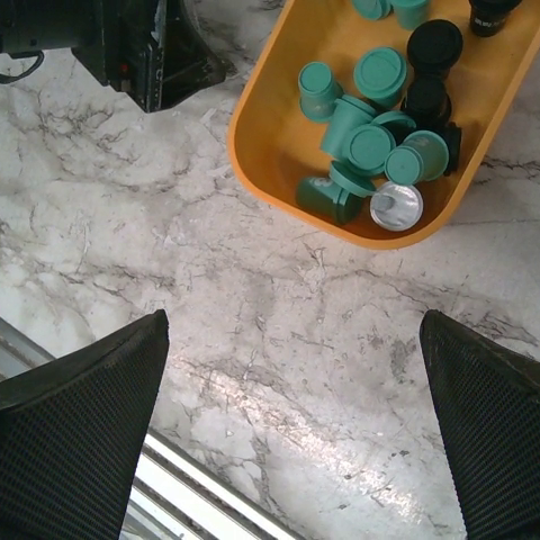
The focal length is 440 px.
Operator: Figure out whether the orange basket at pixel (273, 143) lies left or right of the hand. Reply in plain English.
Robot: The orange basket is positioned to the gripper's left.
Operator: Robot self-check: advance 29 cm in gripper direction; still short of the orange basket? Write 1 for yes and 0 for no.
Robot: 0
